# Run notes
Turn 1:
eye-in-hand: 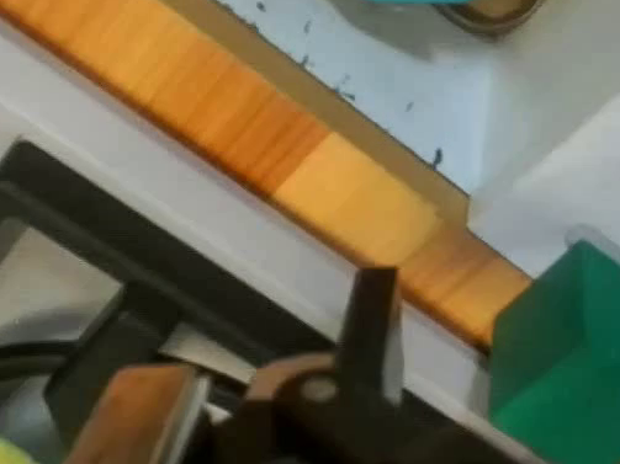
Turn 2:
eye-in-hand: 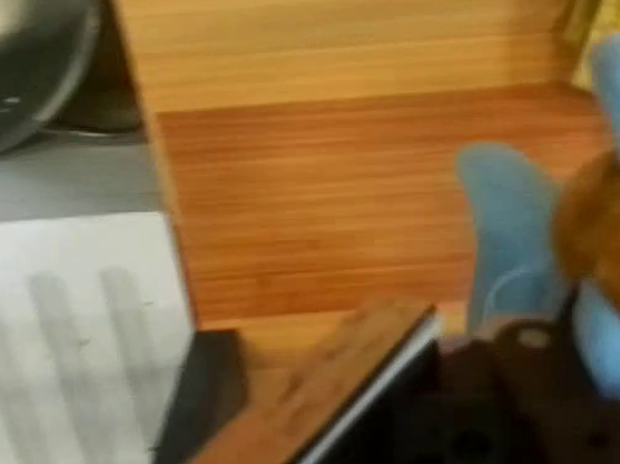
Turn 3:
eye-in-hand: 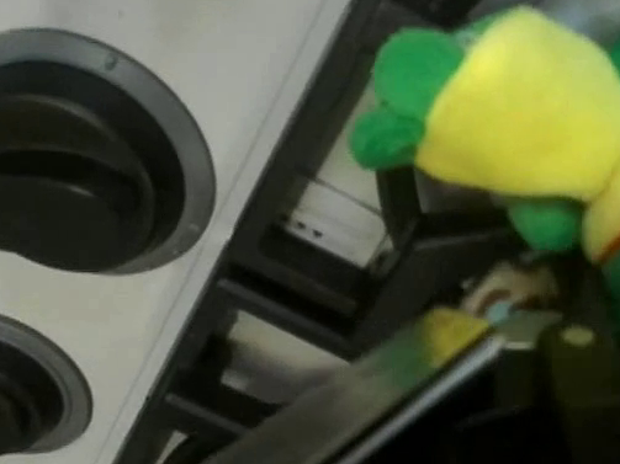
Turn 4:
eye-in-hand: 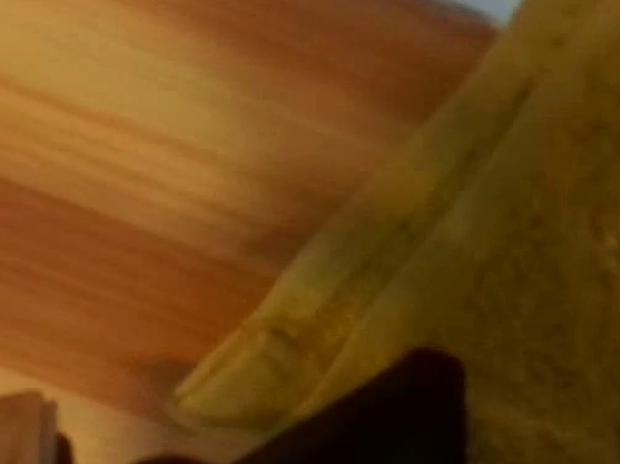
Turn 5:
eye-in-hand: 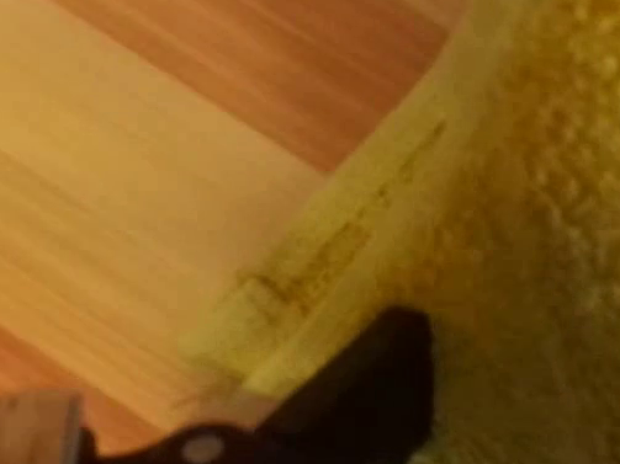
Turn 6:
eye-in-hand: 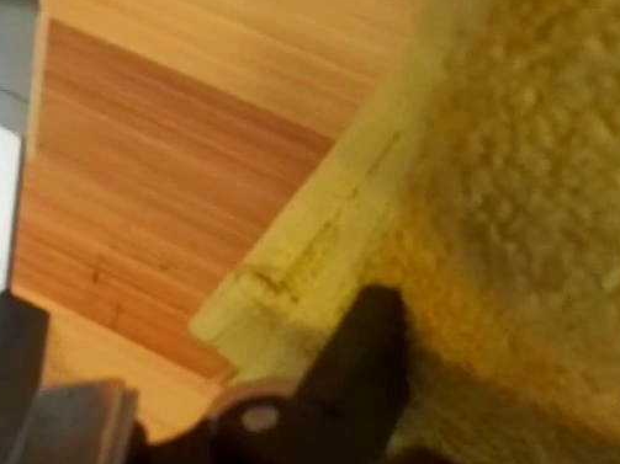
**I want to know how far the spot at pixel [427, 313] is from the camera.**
approx. 134 millimeters

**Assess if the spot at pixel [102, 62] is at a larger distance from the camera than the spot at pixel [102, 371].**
nope

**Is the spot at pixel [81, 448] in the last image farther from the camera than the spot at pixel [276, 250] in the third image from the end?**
nope

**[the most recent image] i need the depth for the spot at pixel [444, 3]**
approx. 128 millimeters

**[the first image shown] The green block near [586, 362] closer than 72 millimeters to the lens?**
nope

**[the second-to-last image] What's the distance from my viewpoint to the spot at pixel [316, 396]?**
approx. 117 millimeters

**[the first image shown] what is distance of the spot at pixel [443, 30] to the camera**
approx. 230 millimeters

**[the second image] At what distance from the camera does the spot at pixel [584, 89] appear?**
approx. 204 millimeters

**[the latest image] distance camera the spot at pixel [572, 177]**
approx. 115 millimeters

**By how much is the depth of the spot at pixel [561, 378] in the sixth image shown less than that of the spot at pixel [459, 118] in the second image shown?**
92 millimeters

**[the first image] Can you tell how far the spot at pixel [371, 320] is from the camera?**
approx. 132 millimeters

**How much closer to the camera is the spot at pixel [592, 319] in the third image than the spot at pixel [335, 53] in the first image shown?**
73 millimeters

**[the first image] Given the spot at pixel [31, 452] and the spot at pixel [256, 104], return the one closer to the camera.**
the spot at pixel [256, 104]

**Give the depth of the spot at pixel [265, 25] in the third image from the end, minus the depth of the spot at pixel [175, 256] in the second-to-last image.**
-39 millimeters

